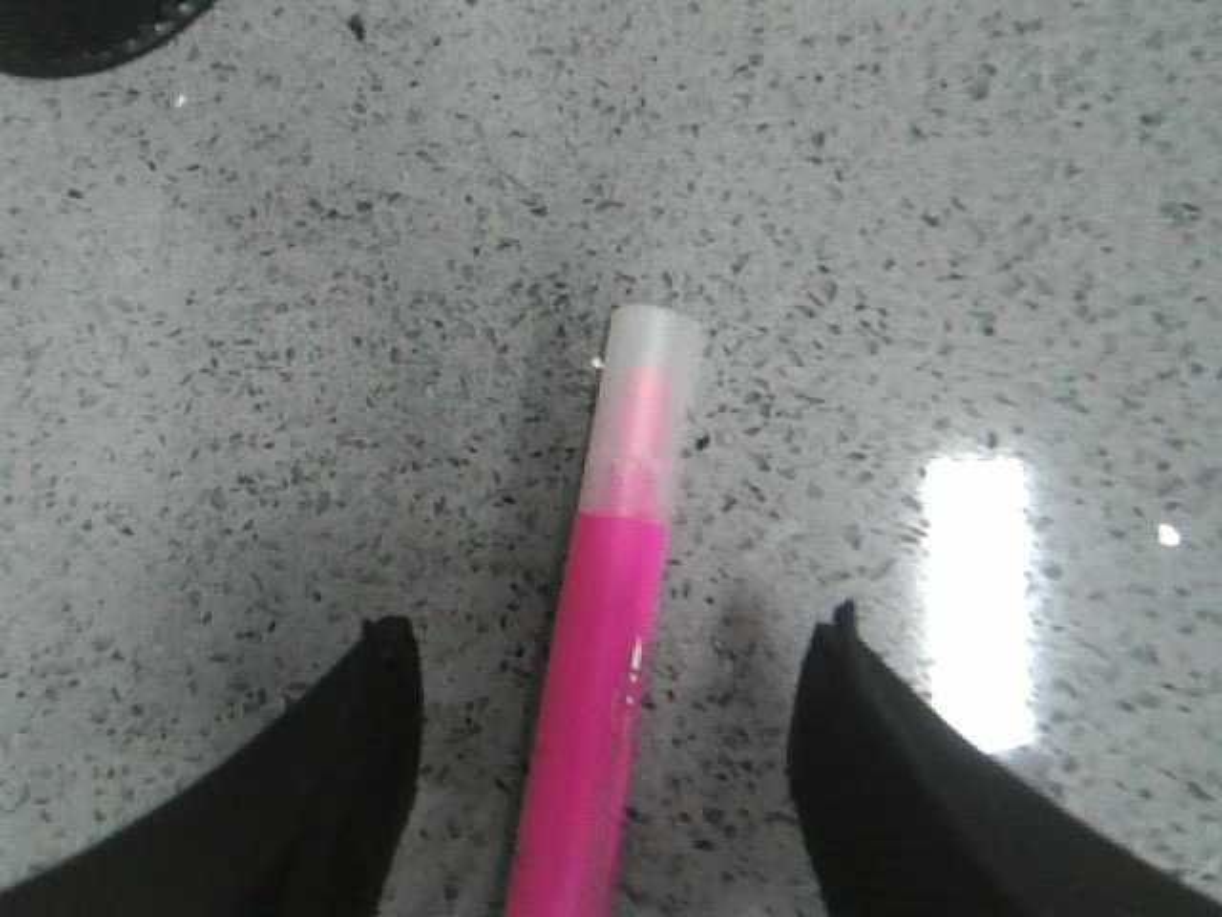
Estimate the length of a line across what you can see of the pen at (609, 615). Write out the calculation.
True size ≈ 1.5 cm
Edges: (557, 607), (652, 623)
Size in the image = √((652 - 557)² + (623 - 607)²) = 96 px
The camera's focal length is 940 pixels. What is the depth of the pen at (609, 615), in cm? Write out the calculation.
Depth = focal length × true size / size in the image = 940 × 1.5 / 96 = 14.7 cm
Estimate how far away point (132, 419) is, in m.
0.177
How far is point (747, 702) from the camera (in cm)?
15.5
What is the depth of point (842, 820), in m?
0.096
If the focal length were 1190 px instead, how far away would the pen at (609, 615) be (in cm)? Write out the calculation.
Depth = focal length × true size / size in the image = 1190 × 1.5 / 96 = 18.6 cm
